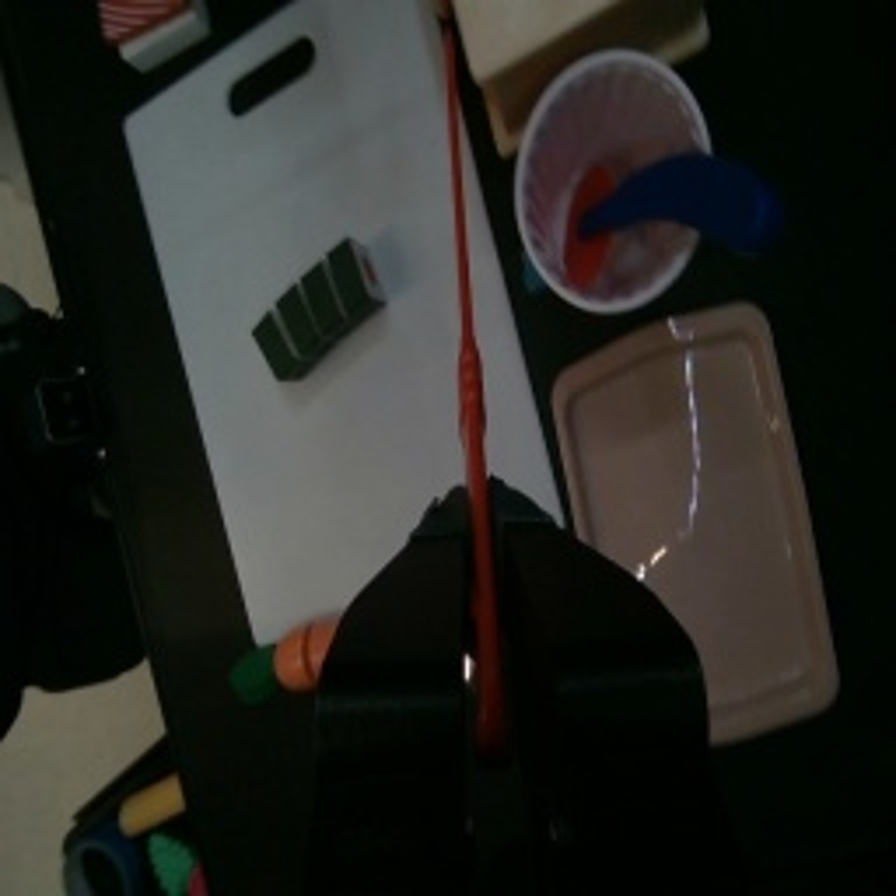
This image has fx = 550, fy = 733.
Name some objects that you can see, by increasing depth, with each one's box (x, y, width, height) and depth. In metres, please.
blue plastic utensil: [578, 154, 206, 98]; 0.256 m
white plastic cup: [514, 49, 196, 266]; 0.317 m
beige plastic tray: [553, 301, 287, 445]; 0.387 m
orange toy carrot: [273, 616, 67, 77]; 0.414 m
white cutting board: [126, 0, 434, 644]; 0.442 m

